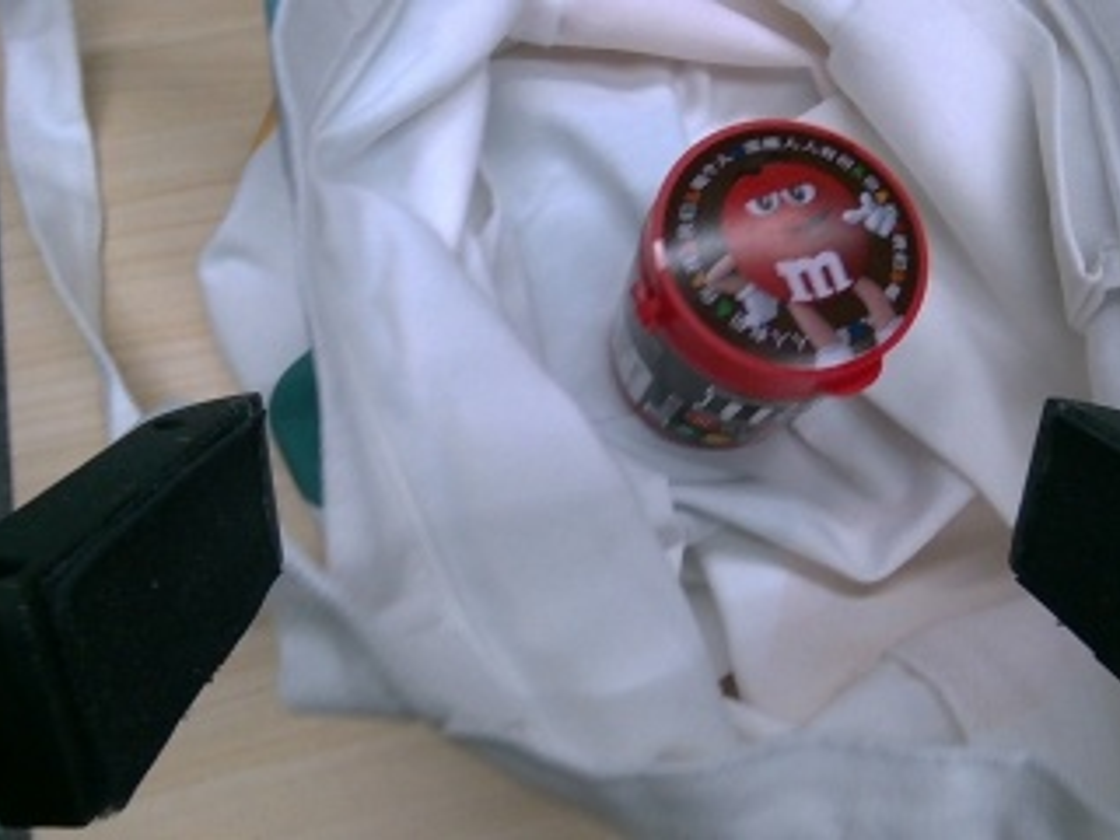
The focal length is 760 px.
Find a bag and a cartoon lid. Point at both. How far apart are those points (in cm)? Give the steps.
Bag: at (572, 572), depth ~ 16.5 cm
Cartoon lid: at (785, 246), depth ~ 16.9 cm
Offset in the image plane ~ 8.6 cm
Depth offset = 16.9 - 16.5 = 0.4 cm
Total distance = sqrt(offset in the image plane**2 + depth offset**2) = sqrt(8.6**2 + 0.4**2) = 8.6 cm
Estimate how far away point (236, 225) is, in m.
0.231
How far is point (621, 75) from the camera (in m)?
0.264
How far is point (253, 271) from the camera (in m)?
0.232
